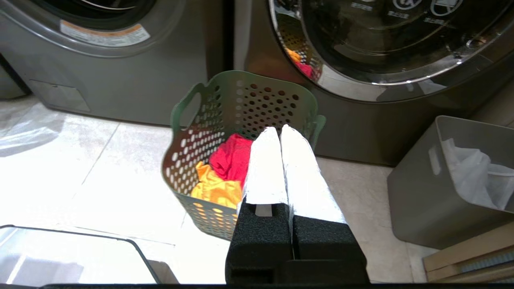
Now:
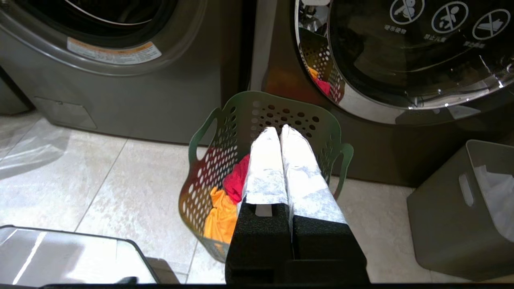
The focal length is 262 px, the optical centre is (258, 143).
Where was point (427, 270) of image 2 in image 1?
[403, 242]
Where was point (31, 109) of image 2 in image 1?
[27, 94]
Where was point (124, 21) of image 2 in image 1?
[117, 6]
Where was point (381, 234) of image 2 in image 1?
[361, 209]
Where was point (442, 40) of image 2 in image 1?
[405, 17]
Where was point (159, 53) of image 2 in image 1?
[147, 36]
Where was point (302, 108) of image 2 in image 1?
[283, 86]
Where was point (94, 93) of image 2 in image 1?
[87, 75]
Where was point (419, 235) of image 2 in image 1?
[396, 209]
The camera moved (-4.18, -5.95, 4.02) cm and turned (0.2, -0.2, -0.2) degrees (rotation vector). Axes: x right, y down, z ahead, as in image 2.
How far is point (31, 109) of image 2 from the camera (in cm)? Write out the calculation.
In image 1: (27, 94)
Lens distortion: small
With the camera's turn undone = (27, 94) rotated by (-0.2, 0.2, 0.2) degrees = (29, 94)
Disparity in y = 94 − 109 = -15 px
Pixels from centre = 94 − 143 = -49 px
Depth = (focal length × move down − pixels from centre × move ahead) / disparity = (262 × (-5.95) − (-49) × 4.02) / (-15) = (-1558.9 − (-196.98)) / (-15) = -1361.92 / (-15) = 90.8 cm
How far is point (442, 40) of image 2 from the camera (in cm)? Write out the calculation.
In image 1: (405, 17)
Lens distortion: small
With the camera's turn undone = (405, 17) rotated by (-0.2, 0.2, 0.2) degrees = (406, 18)
Disparity in x = 406 − 442 = -36 px
Pixels from centre = 406 − 258 = 148 px
Depth = (focal length × move right − pixels from centre × move ahead) / disparity = (262 × (-4.18) − 148 × 4.02) / (-36) = (-1095.16 − 594.96) / (-36) = -1690.12 / (-36) = 46.9 cm
